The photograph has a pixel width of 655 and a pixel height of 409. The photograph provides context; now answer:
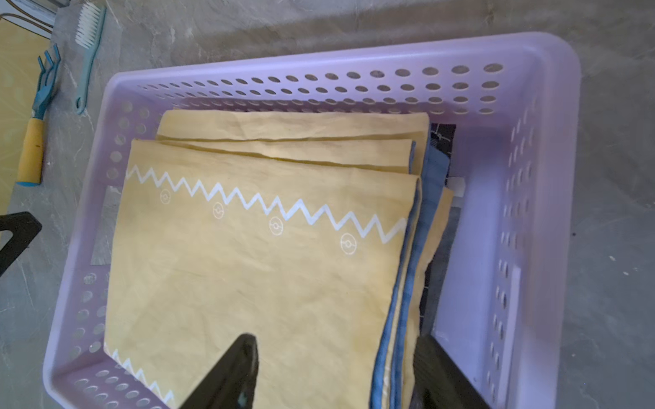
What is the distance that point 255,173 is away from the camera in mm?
198

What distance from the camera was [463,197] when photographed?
188 mm

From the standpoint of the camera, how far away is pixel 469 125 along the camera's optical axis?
0.631 ft

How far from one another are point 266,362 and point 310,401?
0.117ft

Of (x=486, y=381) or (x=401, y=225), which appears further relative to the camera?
(x=486, y=381)

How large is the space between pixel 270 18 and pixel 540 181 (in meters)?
0.29

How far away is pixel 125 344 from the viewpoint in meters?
0.23

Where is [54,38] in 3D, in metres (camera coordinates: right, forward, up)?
(-0.492, 0.492, 0.280)

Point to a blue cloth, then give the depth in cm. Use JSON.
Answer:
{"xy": [408, 284], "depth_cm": 14.7}

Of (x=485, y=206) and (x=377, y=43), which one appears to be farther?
(x=377, y=43)

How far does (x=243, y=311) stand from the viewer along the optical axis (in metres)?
0.20

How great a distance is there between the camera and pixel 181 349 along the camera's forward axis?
0.21 meters

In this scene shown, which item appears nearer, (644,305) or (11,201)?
(644,305)

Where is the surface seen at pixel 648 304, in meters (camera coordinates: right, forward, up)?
(0.178, 0.159, -0.051)

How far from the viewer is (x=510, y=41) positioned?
0.409 feet

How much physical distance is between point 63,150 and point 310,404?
0.52 m

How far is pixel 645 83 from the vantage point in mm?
167

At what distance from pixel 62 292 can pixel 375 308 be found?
0.908ft
